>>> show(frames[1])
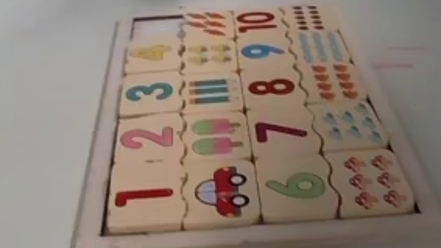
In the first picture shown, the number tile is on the left.
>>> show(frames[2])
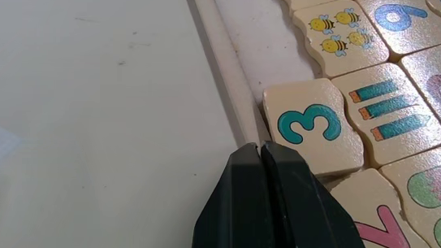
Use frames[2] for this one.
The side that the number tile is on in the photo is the right.
